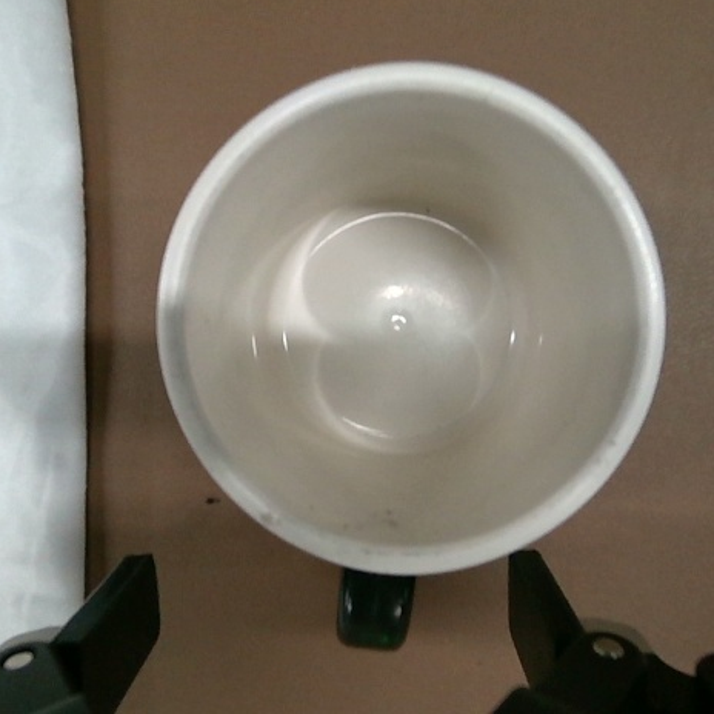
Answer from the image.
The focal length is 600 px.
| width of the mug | 9.3 centimeters |
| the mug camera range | 18.7 centimeters |
